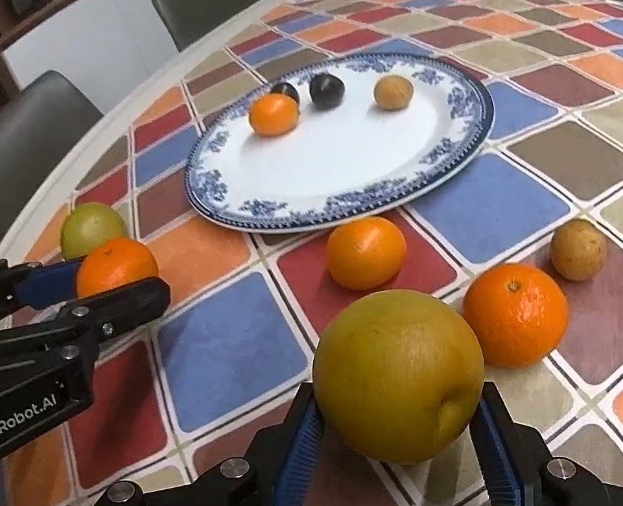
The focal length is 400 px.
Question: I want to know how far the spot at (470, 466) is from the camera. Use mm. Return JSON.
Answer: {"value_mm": 116}

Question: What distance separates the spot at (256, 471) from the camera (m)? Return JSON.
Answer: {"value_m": 0.076}

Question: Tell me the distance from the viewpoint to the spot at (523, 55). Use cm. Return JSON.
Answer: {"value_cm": 29.8}

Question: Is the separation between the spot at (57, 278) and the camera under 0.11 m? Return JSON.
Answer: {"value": false}

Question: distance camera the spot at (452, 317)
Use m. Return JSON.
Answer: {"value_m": 0.098}

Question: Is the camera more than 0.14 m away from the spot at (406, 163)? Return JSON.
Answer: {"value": true}

